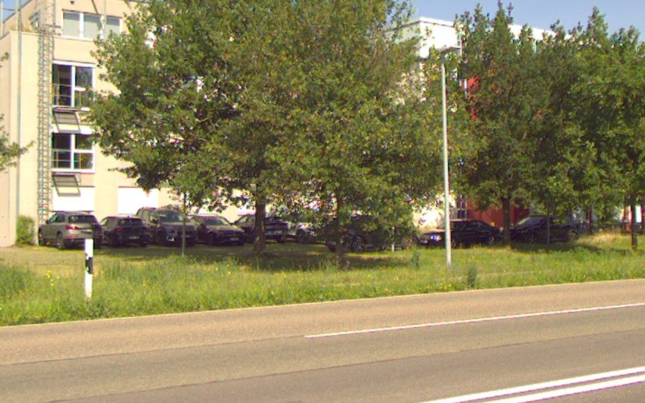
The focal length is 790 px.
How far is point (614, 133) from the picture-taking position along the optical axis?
31.1 m

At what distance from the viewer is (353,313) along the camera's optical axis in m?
10.5

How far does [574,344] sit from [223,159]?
17870 mm

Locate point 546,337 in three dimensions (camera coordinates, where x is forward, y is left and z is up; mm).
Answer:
(8504, -2338, -1362)

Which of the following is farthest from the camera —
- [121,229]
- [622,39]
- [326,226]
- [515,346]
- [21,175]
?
[21,175]

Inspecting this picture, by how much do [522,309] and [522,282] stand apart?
412 centimetres

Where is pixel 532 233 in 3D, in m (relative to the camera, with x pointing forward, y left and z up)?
(41.39, -10.68, -1.58)

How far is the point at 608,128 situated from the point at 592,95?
259 cm

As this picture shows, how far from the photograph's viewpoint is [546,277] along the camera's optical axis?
634 inches

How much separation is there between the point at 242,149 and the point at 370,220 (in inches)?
175

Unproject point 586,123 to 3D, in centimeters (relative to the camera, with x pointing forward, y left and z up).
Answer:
(3274, -1061, 305)

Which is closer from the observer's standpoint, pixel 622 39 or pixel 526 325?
pixel 526 325

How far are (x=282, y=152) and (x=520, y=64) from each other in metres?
17.0

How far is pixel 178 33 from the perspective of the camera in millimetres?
25430

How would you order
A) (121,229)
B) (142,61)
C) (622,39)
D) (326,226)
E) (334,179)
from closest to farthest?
(334,179) → (326,226) → (142,61) → (622,39) → (121,229)

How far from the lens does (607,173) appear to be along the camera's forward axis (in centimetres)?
3199

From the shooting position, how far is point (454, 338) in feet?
27.5

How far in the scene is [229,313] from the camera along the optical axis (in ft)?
35.1

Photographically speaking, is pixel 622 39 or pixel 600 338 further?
pixel 622 39

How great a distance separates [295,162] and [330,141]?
3.62 feet

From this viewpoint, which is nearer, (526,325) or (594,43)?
(526,325)

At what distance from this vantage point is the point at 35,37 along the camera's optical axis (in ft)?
131

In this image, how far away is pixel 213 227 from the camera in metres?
38.4
